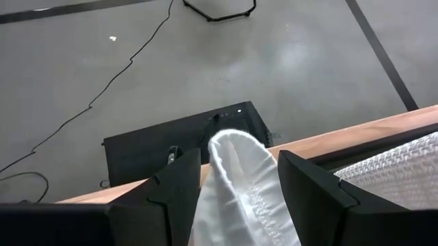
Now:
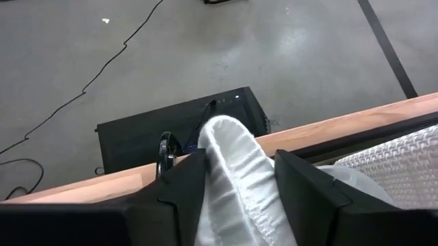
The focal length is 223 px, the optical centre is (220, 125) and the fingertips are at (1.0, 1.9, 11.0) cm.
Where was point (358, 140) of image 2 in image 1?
[355, 152]
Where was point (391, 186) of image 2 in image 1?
[383, 195]
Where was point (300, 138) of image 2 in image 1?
[301, 151]
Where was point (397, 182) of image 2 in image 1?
[388, 191]
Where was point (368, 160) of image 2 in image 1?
[361, 171]
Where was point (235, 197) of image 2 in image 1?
[239, 204]
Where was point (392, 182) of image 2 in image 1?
[383, 192]
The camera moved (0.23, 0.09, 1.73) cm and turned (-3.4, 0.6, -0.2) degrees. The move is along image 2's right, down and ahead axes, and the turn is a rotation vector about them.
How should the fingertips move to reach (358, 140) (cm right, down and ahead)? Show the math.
In image 1: (355, 152)
Lens distortion: small
Without the rotation = (355, 152) rotated by (3.4, -0.6, 0.2) degrees = (351, 139)
Parallax in x = 351 - 358 = -7 px, too small to triangulate
Depth ≈ 25.0 cm
Right of the camera ≈ 15.7 cm
Down from the camera ≈ 1.7 cm
Offset = (right, down, depth) - fingertips = (15.7, 1.7, 25.0) - (1.0, 1.9, 11.0) = (14.7, -0.2, 14.0) cm
If I closed now, would that point be between the fingertips? no
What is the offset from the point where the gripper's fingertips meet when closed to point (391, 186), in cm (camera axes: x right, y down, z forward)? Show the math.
In image 1: (383, 195)
Lens distortion: small
Without the rotation = (383, 195) rotated by (3.4, -0.6, 0.2) degrees = (377, 181)
Parallax in x = 377 - 391 = -14 px
Pixels from centre = 377 - 220 = 157 px
Depth = (focal length × move right - pixels from centre × move ahead) / parallax = (223 × 0.23 - 157 × 1.73) / (-14) = (51.29 - 271.61) / (-14) = -220.32 / (-14) = 15.7 cm
Right of the camera ≈ 12.2 cm
Down from the camera ≈ 4.4 cm
Offset = (right, down, depth) - fingertips = (12.2, 4.4, 15.7) - (1.0, 1.9, 11.0) = (11.2, 2.5, 4.7) cm
If I closed now, would that point be between the fingertips? no
